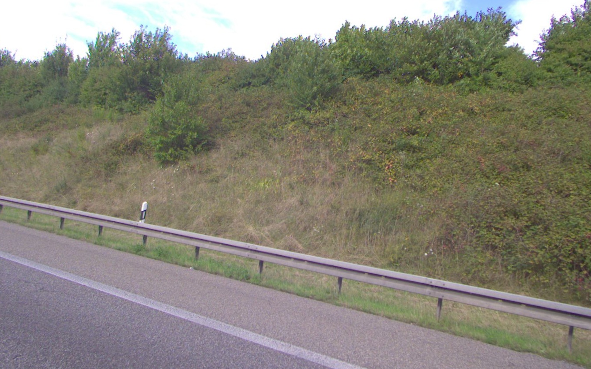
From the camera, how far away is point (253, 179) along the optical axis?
60.4ft

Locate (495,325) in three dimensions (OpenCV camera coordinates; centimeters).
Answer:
(407, 279, 884)

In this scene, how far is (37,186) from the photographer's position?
71.3ft

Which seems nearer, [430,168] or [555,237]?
[555,237]

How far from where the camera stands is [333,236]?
13.3 meters

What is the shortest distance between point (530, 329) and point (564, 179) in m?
5.10

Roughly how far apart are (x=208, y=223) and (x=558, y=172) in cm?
1104

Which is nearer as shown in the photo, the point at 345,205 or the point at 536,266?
the point at 536,266

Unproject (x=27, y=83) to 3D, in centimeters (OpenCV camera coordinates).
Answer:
(-2695, -978, 4394)

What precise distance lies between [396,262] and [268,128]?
500 inches

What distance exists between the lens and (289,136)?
21762mm

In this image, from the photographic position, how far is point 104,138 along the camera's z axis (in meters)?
28.8

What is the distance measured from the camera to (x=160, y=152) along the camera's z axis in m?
23.9

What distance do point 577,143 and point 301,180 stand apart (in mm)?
9446

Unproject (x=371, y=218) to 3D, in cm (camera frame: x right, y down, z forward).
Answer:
(247, 108, 1416)

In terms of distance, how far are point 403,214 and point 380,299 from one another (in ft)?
16.4

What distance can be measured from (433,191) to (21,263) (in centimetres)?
1191

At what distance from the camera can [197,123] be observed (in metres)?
21.5

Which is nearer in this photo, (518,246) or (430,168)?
(518,246)

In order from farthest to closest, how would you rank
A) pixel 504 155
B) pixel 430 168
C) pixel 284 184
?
pixel 284 184 → pixel 430 168 → pixel 504 155

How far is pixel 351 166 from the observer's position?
1730 centimetres

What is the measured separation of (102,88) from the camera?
1483 inches

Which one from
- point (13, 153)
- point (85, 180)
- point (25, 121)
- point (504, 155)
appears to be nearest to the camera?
point (504, 155)
